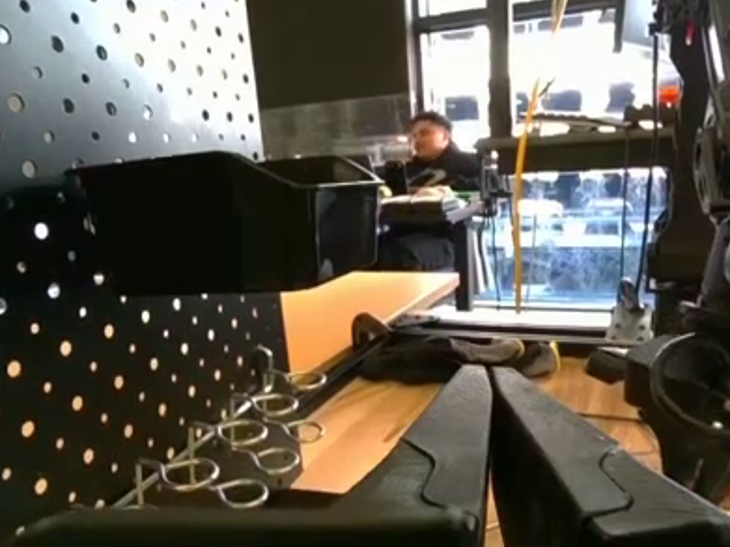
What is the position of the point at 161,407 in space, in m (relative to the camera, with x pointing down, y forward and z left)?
(0.072, 0.330, 0.108)

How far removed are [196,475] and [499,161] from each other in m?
0.932

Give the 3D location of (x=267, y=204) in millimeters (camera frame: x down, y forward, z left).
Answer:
(-25, 224, 35)

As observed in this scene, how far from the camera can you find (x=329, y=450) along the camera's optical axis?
1.837 ft

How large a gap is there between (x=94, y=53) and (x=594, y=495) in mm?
299

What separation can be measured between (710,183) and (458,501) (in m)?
0.362

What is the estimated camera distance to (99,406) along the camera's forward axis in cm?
28.9

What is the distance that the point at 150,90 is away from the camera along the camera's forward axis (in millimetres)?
323

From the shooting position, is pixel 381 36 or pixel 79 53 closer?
pixel 79 53

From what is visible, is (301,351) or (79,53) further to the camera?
(301,351)

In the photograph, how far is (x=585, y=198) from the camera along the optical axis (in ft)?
10.943

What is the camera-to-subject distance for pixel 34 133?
0.258 meters

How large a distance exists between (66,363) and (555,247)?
3.408 meters

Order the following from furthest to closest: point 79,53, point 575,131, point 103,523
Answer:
point 575,131, point 79,53, point 103,523

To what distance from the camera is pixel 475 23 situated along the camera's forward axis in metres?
3.474

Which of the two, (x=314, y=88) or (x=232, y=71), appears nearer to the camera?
(x=232, y=71)

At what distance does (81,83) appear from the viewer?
0.923 feet

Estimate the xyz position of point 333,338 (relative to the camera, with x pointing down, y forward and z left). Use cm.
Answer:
(9.8, 91.2, 4.5)

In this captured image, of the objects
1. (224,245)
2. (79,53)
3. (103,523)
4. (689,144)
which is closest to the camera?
(103,523)

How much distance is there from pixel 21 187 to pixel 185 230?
7.1 cm

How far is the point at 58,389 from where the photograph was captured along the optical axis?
0.268 meters

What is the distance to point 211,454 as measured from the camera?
0.360 metres

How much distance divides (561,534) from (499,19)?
2.724 metres
